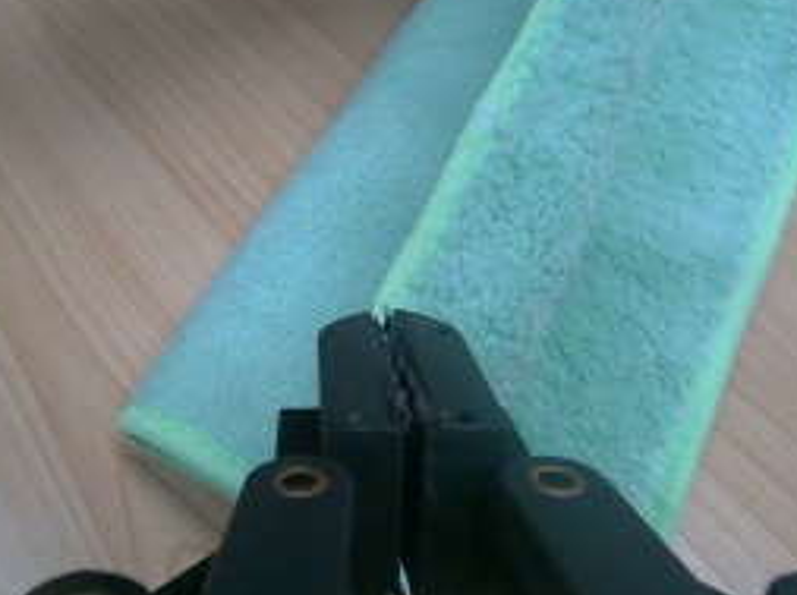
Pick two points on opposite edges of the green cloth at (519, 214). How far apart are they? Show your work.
Real size ≈ 12.7 cm
Edge pixels: (323, 142), (751, 301)
Apparent size = √((751 - 323)² + (301 - 142)²) = 457 px
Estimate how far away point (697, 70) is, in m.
0.204
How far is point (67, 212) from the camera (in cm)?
21.0
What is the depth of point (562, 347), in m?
0.173
